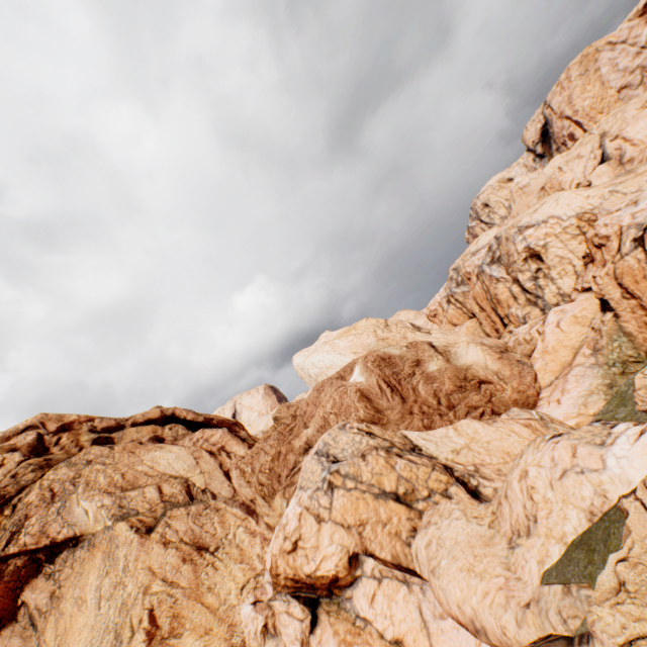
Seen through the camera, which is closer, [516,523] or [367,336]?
[516,523]

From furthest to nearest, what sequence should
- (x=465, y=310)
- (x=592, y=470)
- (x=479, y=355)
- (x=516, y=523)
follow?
(x=465, y=310) → (x=479, y=355) → (x=516, y=523) → (x=592, y=470)

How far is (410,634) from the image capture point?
12375 mm

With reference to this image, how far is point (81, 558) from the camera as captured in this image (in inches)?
713

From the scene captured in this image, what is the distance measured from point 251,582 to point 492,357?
23317mm

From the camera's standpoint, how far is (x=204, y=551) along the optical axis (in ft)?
60.7

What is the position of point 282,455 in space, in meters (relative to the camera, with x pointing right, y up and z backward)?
(-3.14, -10.11, -24.80)

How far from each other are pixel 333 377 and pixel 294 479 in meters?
8.66

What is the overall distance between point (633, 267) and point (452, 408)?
14.4 metres

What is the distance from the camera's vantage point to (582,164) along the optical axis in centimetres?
4659

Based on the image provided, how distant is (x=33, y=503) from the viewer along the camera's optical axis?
1916cm

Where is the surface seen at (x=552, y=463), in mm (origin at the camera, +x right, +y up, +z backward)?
(7648, -4676, -10805)

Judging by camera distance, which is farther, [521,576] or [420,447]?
[420,447]

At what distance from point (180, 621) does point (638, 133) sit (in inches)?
2586

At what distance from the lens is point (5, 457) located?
2203 centimetres

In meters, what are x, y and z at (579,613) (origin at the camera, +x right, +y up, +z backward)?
(6.03, -6.81, -7.61)

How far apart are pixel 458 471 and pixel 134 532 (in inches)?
738

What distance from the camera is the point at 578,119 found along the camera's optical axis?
2869 inches

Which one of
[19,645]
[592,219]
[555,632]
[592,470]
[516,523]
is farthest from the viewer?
[592,219]

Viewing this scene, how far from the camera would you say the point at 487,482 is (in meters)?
18.5

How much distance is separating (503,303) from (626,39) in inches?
2559

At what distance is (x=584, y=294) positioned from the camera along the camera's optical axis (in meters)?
27.4

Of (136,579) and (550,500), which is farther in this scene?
(136,579)
